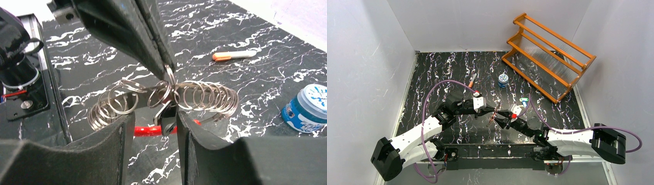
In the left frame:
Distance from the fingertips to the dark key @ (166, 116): 1.2 centimeters.
